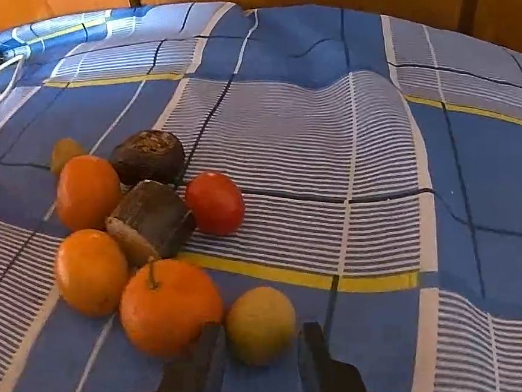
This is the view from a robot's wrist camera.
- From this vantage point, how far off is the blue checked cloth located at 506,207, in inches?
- 6.7 in
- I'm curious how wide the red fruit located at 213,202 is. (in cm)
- 2.4 cm
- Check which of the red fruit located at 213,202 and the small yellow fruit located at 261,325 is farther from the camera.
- the red fruit
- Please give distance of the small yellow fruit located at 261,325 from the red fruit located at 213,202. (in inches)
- 2.4 in
